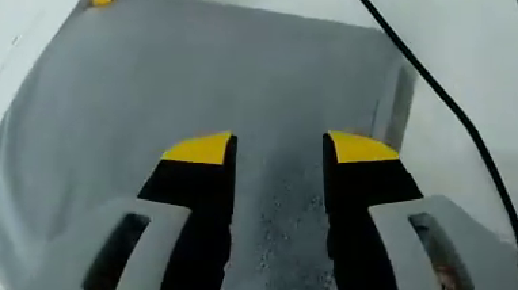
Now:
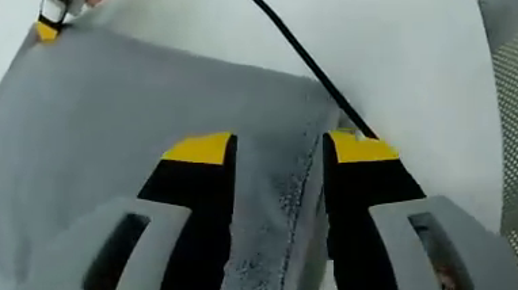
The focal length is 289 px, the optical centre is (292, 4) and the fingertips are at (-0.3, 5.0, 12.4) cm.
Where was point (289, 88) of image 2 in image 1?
[354, 41]
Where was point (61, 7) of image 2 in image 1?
out of view
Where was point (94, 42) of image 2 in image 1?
[152, 4]
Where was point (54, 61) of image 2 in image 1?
[109, 24]
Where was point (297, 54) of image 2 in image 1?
[364, 10]
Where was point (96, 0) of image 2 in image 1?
out of view
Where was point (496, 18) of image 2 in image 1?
out of view
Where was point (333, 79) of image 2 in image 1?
[397, 33]
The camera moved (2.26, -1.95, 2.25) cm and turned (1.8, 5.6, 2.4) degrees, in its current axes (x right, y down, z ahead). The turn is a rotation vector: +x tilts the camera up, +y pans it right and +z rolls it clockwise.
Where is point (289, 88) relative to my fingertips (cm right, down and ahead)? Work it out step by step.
Match in image 1: (354, 41)
Lens distortion: small
Without the rotation = (354, 41) rotated by (-1.8, -5.6, -2.4) degrees = (327, 48)
Disparity in y = 48 - 88 = -40 px
Pixels from centre = 48 - 4 = 44 px
Depth = (focal length · move down - pixels from centre · move ahead) / disparity = (289 · (-1.95) - 44 · 2.25) / (-40) = (-563.55 - 99) / (-40) = -662.55 / (-40) = 16.6 cm
Right of the camera ≈ -0.2 cm
Down from the camera ≈ 5.0 cm
From the fingertips = (right, down, depth) - fingertips = (-0.2, 5.0, 16.6) - (-0.3, 5.0, 12.4) = (0.1, 0.0, 4.2) cm
Would the fingertips close on that exact spot? no
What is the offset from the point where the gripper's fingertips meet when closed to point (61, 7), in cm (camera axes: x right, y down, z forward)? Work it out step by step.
Match in image 1: out of view, so can't triangulate
Depth by eye ≈ 20.0 cm
Right of the camera ≈ -21.0 cm
Down from the camera ≈ 0.2 cm
From the fingertips = (right, down, depth) - fingertips = (-21.0, 0.2, 20.0) - (-0.3, 5.0, 12.4) = (-20.7, -4.8, 7.6) cm
Would the fingertips close on that exact spot? no
